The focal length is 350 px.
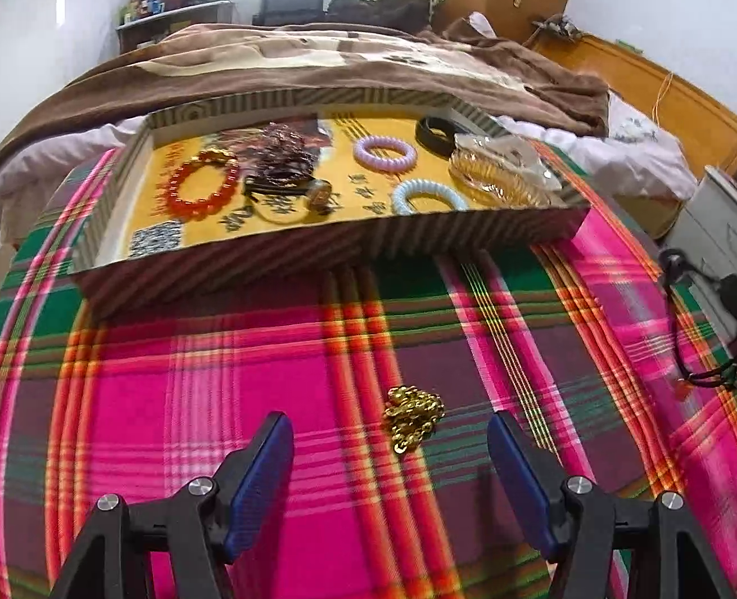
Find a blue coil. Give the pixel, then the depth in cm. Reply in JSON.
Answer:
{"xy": [428, 194], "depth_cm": 23.4}

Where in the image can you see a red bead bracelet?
(203, 184)

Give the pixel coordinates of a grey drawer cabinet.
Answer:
(734,228)

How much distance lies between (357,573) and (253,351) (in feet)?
0.327

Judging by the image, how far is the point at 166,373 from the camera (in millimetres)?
131

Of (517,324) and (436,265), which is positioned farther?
(436,265)

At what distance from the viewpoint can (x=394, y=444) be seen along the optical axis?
125 mm

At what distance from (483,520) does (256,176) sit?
23.9 centimetres

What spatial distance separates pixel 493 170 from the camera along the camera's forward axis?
231 mm

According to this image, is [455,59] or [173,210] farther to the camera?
[455,59]

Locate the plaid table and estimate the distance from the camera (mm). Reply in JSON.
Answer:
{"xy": [227, 381], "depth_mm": 134}

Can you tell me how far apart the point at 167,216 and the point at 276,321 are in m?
0.118

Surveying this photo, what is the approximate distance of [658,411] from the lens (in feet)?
0.464

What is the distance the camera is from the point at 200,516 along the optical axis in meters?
0.061

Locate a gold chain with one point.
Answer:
(412, 415)

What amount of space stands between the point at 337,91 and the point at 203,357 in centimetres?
29.5

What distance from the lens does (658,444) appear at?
128 millimetres

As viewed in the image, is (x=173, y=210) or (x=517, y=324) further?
(x=173, y=210)

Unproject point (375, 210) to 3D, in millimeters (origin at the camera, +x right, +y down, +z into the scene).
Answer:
(4, -57, 215)

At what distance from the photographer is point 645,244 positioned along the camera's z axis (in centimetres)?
26.4

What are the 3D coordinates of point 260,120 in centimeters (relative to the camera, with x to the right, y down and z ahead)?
(-11.1, -18.1, 30.2)

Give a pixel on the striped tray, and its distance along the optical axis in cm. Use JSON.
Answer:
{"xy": [306, 263], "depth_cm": 16.9}

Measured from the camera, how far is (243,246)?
0.145 m
